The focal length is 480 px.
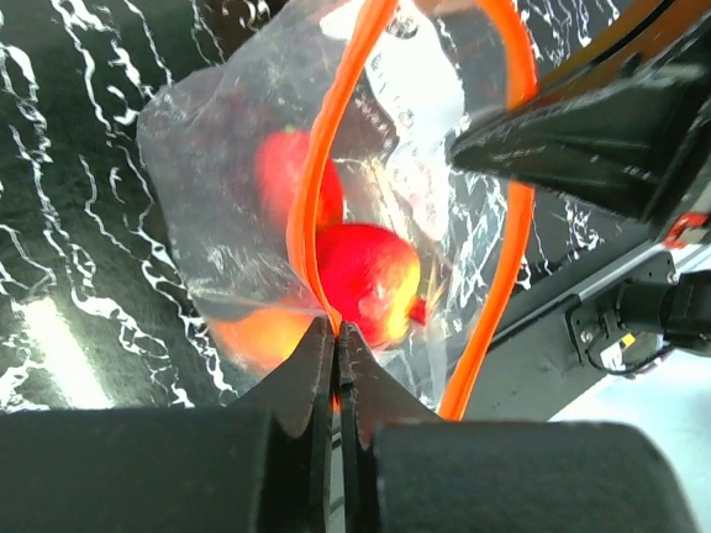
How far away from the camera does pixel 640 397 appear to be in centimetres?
65.6

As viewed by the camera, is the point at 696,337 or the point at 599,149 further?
the point at 696,337

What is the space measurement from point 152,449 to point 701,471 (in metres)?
0.914

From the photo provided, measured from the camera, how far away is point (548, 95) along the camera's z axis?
17.8 cm

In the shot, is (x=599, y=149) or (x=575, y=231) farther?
(x=575, y=231)

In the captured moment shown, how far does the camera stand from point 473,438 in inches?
1.34

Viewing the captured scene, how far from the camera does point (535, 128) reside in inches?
7.18

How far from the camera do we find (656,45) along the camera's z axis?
14.4cm

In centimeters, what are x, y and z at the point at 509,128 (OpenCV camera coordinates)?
(6.0, -5.4, 18.7)

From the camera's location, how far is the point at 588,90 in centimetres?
16.2

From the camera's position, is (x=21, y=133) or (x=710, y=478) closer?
(x=21, y=133)

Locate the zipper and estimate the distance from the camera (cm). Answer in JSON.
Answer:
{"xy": [523, 199], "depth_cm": 22.9}

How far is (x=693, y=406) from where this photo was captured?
0.705 meters

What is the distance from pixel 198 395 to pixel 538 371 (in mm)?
385

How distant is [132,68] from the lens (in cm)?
37.5

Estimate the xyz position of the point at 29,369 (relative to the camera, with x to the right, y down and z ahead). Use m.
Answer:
(-0.247, 0.078, 0.355)

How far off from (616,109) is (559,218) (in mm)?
440

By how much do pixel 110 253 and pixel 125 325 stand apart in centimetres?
5.9
